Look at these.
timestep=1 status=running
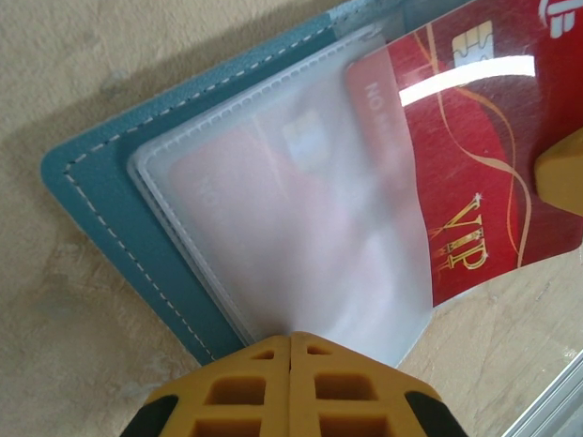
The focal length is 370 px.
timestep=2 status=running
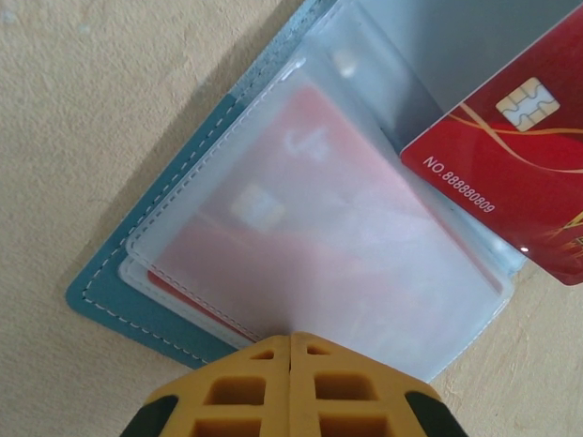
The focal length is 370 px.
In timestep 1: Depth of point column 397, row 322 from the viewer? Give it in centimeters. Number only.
11.2
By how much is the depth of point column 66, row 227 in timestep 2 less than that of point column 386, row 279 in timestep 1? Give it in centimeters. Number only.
2.4
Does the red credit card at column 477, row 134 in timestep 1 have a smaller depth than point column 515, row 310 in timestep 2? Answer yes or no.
yes
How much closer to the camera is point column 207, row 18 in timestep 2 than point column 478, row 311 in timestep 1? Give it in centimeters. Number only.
7.5
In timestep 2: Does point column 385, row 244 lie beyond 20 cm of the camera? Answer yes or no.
no
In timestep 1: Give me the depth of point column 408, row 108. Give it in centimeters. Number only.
8.0
